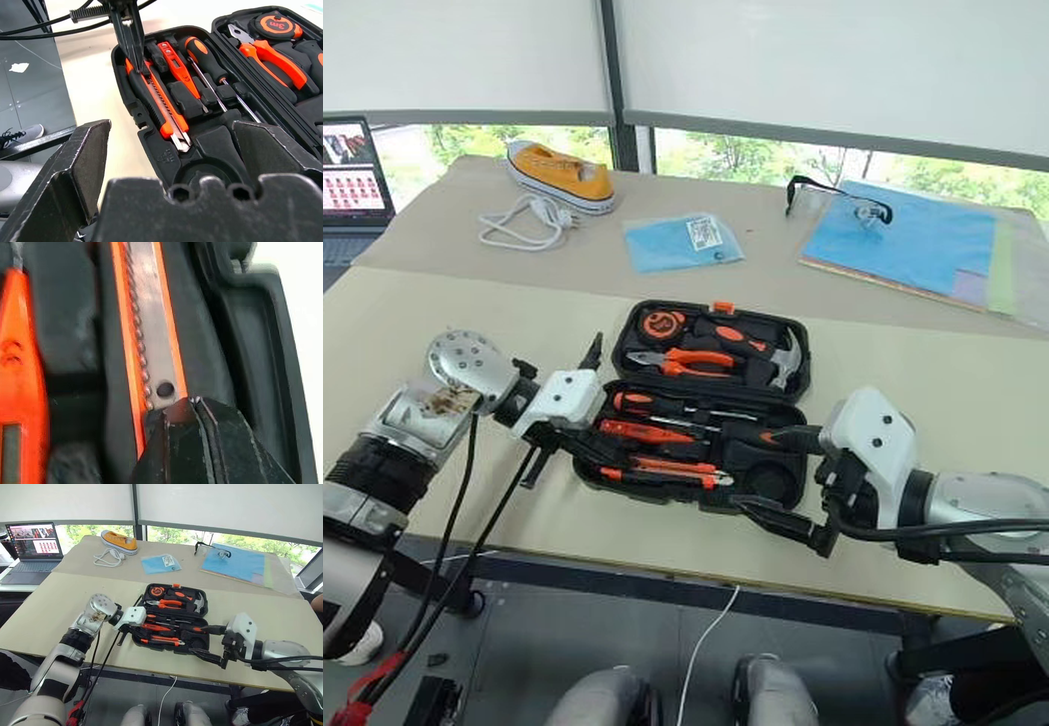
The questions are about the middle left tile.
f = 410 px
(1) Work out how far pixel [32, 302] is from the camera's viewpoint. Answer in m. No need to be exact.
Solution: 0.13 meters
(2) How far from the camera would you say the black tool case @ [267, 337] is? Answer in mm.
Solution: 117 millimeters
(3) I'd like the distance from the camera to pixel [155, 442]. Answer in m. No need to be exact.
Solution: 0.08 meters
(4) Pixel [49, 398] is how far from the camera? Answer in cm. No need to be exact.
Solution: 12 centimeters
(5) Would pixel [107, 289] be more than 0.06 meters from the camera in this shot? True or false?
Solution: true
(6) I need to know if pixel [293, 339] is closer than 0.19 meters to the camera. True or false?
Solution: true
